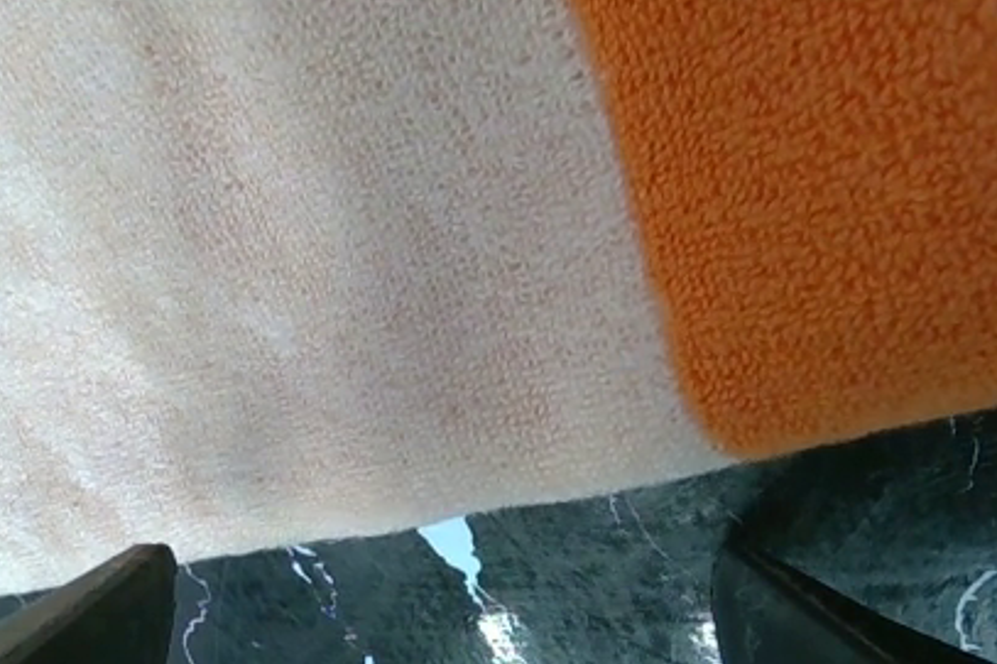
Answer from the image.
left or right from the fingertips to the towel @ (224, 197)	left
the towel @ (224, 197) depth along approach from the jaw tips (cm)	3.2
